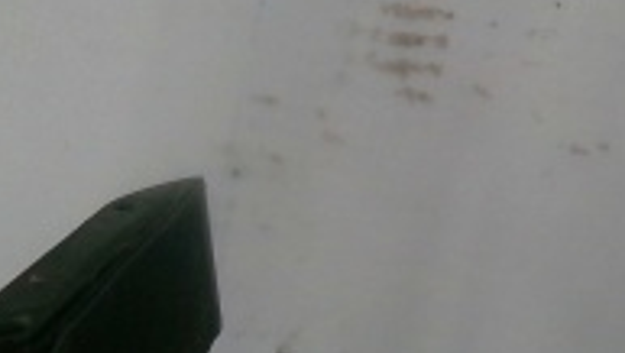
How far off is the surface at (x=403, y=95) from whoever took this picture? [millimeters]
=> Close to 279 millimeters.
how far the surface at (x=377, y=344) from the surface at (x=578, y=160)
[millimeters]
=> They're about 109 millimeters apart.
I want to know how far the surface at (x=529, y=118) is from the camera. [millimeters]
=> Depth: 268 millimeters.
Let me know the depth of the surface at (x=600, y=338). [millimeters]
=> Somewhere near 264 millimeters.
Estimate depth: the surface at (x=247, y=186). [millimeters]
=> It's 295 millimeters away.
What distance is the surface at (x=535, y=247) from the camera at? [millimeters]
=> It's 269 millimeters away.
What distance separates the surface at (x=377, y=344) from the camera? [millimeters]
=> Depth: 284 millimeters.
